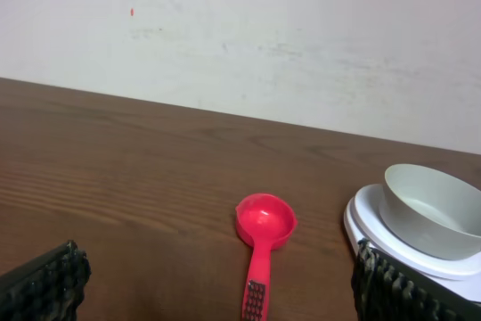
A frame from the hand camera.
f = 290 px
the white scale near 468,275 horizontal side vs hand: right
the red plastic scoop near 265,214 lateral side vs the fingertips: right
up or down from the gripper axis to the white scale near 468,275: down
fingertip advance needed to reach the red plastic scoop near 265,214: 20.8 centimeters
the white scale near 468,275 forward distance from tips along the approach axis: 13.6 centimeters
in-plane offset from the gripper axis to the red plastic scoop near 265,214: 5.0 centimeters right, 13.4 centimeters down
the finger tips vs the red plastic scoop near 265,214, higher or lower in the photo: lower
